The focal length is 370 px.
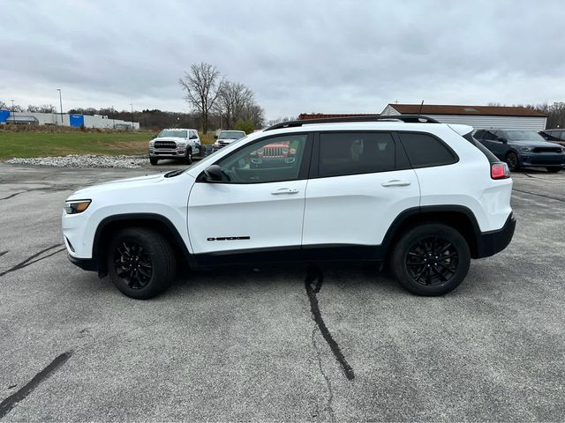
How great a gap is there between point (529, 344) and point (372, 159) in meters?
2.07

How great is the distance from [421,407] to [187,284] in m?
2.73

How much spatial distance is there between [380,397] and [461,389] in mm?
562

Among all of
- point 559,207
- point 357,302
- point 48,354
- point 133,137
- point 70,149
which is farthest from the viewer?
point 133,137

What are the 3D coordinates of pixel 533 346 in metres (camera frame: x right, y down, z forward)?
(2.00, 1.08, 2.92)

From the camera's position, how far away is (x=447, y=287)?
3764mm

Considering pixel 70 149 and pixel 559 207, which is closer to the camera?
pixel 559 207

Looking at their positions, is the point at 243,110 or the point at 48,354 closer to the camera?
the point at 48,354

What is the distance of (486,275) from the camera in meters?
4.40

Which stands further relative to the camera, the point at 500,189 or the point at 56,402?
the point at 500,189

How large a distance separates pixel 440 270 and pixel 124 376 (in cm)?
305

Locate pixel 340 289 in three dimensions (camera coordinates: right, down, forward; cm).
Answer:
(63, 85, 399)

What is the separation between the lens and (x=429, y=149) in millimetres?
3727

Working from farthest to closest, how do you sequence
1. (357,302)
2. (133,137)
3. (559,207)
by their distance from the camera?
(133,137)
(559,207)
(357,302)

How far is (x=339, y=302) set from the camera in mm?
3682

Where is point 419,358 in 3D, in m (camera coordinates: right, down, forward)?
(1.05, 1.12, 2.79)

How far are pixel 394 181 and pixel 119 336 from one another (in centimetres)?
288

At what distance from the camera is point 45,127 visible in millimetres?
63406

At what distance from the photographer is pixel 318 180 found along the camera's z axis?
11.9ft

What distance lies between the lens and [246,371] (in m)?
2.65

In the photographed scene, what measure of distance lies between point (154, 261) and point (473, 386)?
2.91m

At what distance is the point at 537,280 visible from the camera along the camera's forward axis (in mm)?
4230

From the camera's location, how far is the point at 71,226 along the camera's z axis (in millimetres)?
3678
